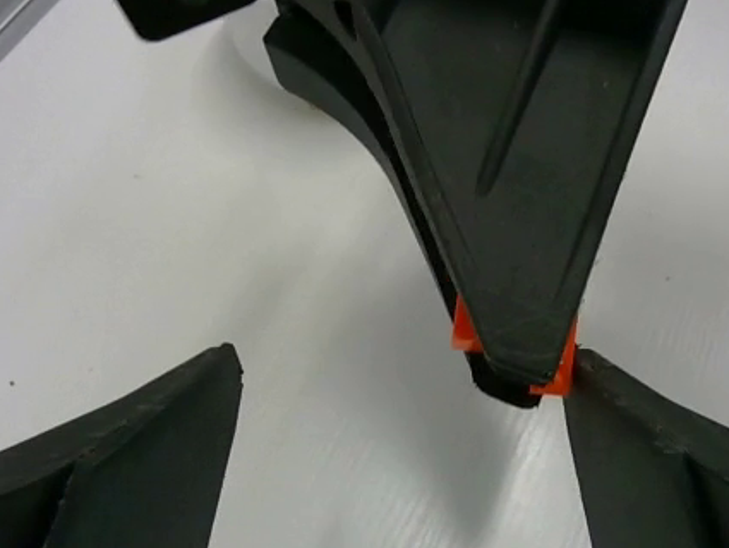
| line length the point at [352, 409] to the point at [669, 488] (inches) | 11 |
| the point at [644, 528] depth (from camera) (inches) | 4 |
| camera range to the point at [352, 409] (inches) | 14 |
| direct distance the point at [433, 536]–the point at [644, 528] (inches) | 10 |
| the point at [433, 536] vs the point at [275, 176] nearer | point at [433, 536] |
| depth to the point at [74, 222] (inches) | 17 |
